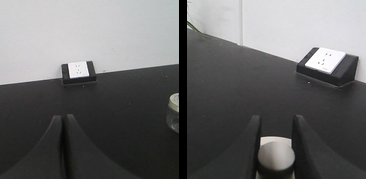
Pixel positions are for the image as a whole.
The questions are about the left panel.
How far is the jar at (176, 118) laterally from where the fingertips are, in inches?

right: 10.4 inches

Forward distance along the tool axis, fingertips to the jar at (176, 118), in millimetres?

257 millimetres

